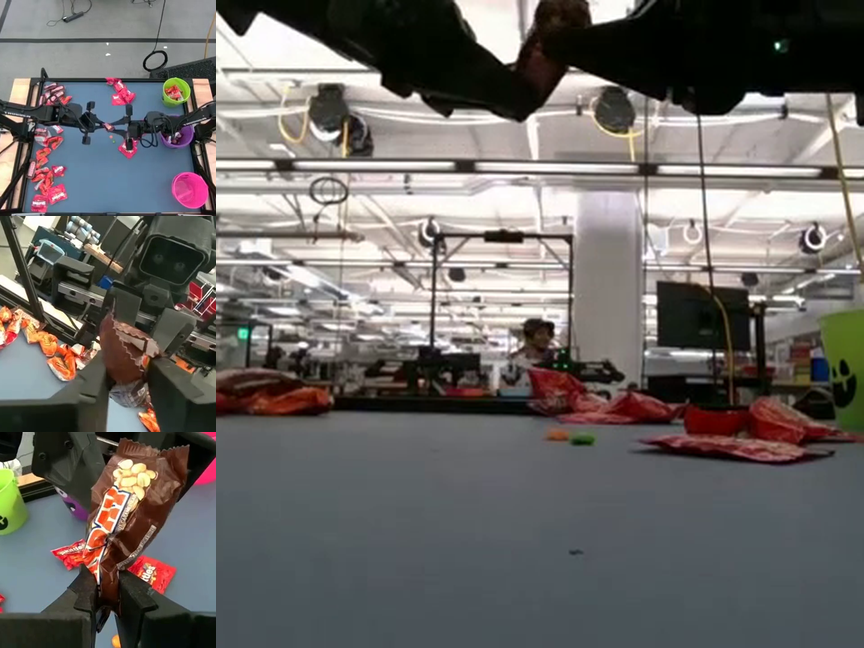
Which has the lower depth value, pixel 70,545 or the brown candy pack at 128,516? brown candy pack at 128,516
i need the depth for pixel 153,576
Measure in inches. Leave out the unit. 13
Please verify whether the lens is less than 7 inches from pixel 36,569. no
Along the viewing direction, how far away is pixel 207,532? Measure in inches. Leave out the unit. 15
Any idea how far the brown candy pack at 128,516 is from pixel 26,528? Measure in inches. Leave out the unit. 18
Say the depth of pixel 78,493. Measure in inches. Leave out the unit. 4
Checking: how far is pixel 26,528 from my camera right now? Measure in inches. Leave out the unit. 19
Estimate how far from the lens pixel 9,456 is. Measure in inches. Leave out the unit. 6
